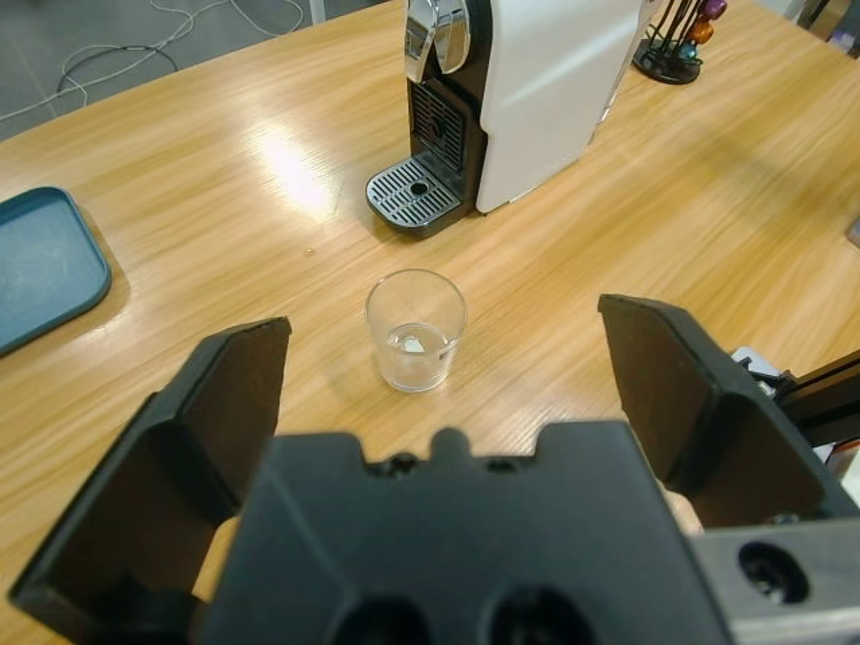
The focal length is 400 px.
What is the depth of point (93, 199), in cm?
40.2
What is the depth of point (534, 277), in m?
0.405
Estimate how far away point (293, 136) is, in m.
0.465
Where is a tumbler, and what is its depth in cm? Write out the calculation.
Position in the image: (415, 331)
Endpoints: (416, 269), (416, 391)
Apparent size = 391 − 269 = 122 px
True size ≈ 10.0 cm
Depth = focal length × true size ÷ apparent size = 400 × 10.0 ÷ 122 = 32.8 cm
